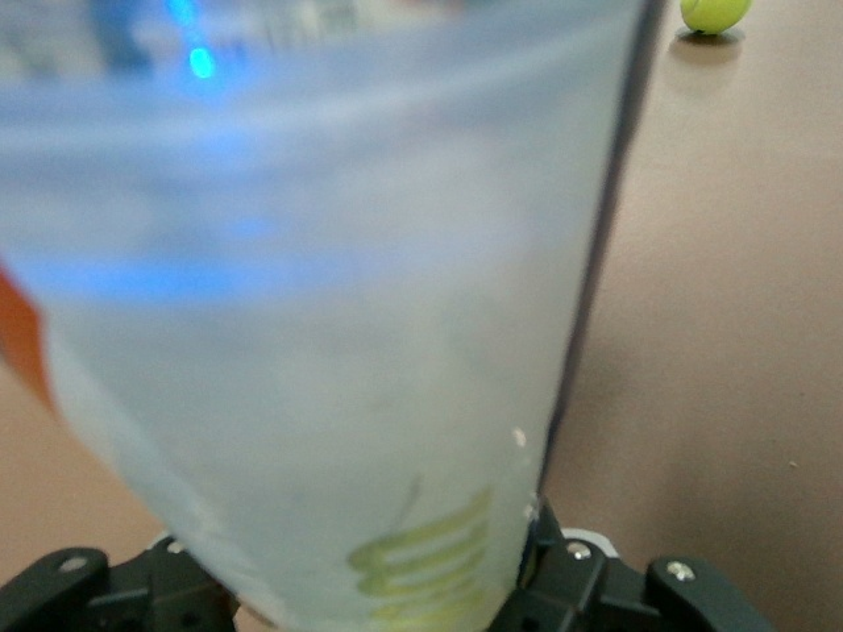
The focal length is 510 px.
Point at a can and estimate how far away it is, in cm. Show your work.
Position in the image: (329, 302)
Edges: (41, 316), (578, 316)
Span in the image = 578 - 41 = 537 px
Physical span ≈ 27.4 cm
Depth = focal length × physical span / span in the image = 510 × 27.4 / 537 = 26.0 cm
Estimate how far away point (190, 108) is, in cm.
26.8
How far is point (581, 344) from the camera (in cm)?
26.7
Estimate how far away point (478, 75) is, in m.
0.286
